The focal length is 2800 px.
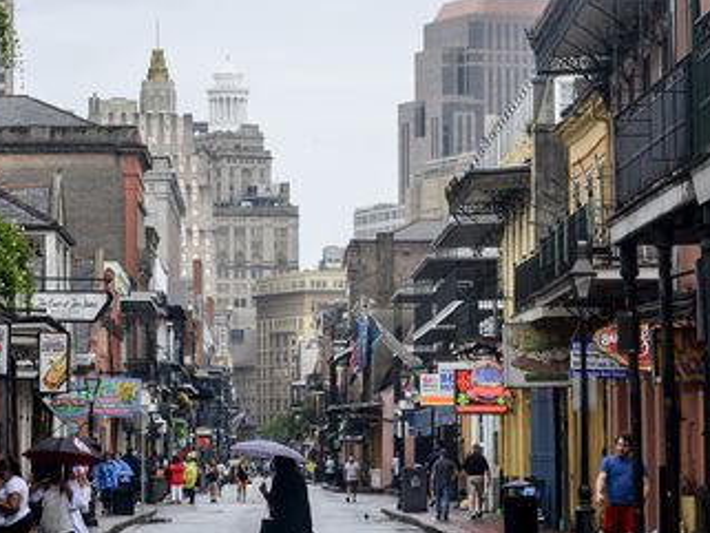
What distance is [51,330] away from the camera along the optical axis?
48.6 meters

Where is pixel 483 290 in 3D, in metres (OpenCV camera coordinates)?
(3.56, 0.67, 77.93)

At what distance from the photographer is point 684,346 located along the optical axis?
121ft

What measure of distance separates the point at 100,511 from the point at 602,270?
3306cm

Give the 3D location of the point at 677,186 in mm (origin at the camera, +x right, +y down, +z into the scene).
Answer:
(2765, -683, 24056)

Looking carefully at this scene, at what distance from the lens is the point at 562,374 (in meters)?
44.8

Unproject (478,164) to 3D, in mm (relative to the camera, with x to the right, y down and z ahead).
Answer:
(3198, -2628, 72424)

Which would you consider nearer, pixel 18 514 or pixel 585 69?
pixel 18 514

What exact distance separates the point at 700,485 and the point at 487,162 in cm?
3363

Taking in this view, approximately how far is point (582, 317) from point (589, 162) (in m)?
14.4

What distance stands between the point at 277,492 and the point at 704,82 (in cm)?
691

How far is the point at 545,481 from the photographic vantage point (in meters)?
55.3

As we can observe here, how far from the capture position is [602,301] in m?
41.3

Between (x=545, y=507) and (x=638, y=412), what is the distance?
25887mm

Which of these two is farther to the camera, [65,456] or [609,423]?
[609,423]

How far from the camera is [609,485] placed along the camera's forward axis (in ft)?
104

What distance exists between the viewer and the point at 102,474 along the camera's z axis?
69610 mm

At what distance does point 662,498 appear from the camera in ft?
124

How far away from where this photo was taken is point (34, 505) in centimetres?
3476

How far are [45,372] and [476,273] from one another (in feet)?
106
